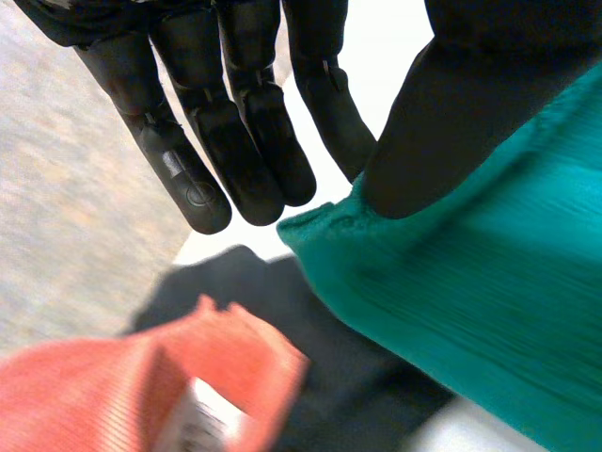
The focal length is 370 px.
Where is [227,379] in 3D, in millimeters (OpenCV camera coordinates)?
(-41, 83, 202)

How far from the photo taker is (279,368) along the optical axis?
18.7 centimetres

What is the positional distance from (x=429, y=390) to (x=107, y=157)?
474 millimetres

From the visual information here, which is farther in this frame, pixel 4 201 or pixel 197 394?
pixel 4 201

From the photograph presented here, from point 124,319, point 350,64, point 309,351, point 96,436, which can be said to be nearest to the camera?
point 96,436

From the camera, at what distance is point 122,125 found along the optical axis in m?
0.482

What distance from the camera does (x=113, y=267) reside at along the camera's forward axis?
19.94 inches

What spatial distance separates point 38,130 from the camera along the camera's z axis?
0.441 metres

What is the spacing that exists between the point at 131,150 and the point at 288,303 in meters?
0.375

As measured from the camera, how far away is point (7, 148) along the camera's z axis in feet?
1.412

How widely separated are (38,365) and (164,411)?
0.444ft

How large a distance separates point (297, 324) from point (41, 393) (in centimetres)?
14.8

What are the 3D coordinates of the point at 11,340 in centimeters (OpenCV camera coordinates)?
(-37.0, 14.2, 46.6)

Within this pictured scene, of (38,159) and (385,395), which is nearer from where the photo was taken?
(385,395)

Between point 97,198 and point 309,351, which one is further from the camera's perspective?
point 97,198

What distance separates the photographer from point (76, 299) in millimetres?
492

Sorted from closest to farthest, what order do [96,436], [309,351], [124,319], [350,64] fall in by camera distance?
[96,436] < [309,351] < [350,64] < [124,319]

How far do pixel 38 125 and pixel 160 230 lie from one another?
0.628 ft

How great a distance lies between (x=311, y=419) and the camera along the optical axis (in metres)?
0.173

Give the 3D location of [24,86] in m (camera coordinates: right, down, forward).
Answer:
(-0.324, -0.167, 0.428)

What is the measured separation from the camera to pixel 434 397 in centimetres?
16.1

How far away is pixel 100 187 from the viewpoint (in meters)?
0.482

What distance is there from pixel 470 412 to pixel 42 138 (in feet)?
1.700
